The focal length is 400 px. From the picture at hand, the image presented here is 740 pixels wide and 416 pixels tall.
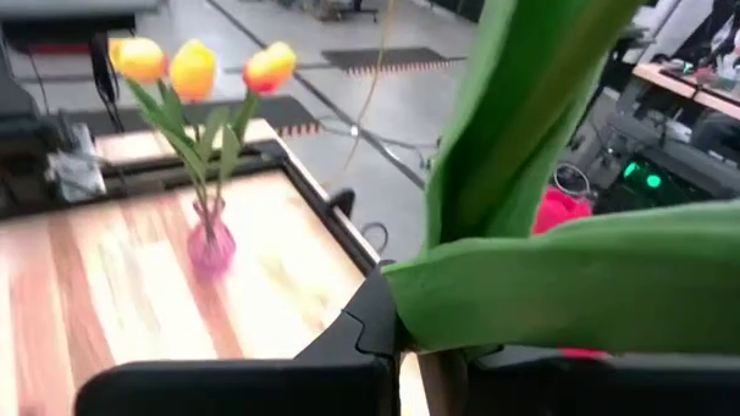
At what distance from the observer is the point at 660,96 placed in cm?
237.1

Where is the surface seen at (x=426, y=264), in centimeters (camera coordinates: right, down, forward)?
(1.0, 1.0, 6.9)

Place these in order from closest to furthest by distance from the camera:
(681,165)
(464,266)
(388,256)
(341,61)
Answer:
(464,266), (388,256), (681,165), (341,61)

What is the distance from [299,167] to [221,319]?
331 mm

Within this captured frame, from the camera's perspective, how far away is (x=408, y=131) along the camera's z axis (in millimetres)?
2877

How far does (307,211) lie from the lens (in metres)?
0.668

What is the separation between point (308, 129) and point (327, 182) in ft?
1.802

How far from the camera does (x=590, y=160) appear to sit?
2692mm

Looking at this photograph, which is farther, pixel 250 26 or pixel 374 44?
pixel 374 44

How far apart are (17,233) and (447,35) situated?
534.8 cm

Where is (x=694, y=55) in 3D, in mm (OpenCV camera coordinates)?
(1956, -922, 2377)

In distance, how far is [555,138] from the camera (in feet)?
0.229

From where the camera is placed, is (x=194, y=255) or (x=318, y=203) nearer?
(x=194, y=255)

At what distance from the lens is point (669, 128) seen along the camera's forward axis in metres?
2.359

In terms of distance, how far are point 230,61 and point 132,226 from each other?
2899 mm

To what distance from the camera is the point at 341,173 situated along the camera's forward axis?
228.4 centimetres

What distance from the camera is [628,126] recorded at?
2387 mm

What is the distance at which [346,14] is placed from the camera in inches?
186.62

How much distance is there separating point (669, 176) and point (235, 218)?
2469mm

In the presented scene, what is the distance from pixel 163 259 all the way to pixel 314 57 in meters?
3.325

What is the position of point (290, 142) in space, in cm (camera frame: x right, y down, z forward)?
(-49.0, -40.3, 240.9)

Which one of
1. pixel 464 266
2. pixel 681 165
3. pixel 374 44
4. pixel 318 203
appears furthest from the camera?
pixel 374 44

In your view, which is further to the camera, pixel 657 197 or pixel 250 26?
pixel 250 26
